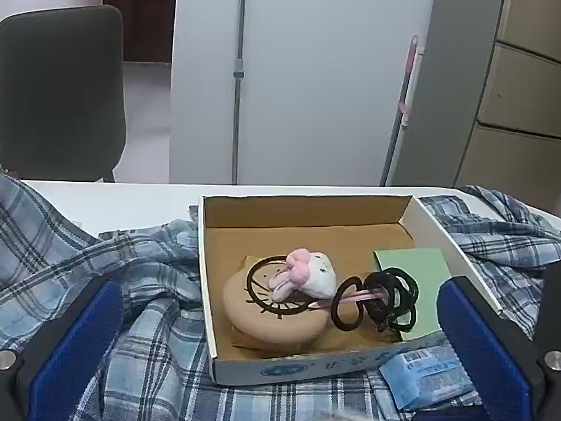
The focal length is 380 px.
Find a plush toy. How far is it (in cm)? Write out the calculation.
Position in the image: (310, 274)
Edge pixels: (273, 276), (335, 273)
Size in pixels = sqrt((335 - 273)**2 + (276 - 273)**2) = 62 px
Physical size ~ 4.5 cm
Depth = focal length * physical size / size in pixels = 380 * 4.5 / 62 = 27.6 cm
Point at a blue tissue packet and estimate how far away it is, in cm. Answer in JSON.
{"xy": [423, 377], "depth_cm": 22.8}
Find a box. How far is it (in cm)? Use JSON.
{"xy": [344, 227], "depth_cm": 42.1}
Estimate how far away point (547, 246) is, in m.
0.370
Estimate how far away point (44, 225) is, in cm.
24.2
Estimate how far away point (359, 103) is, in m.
1.481
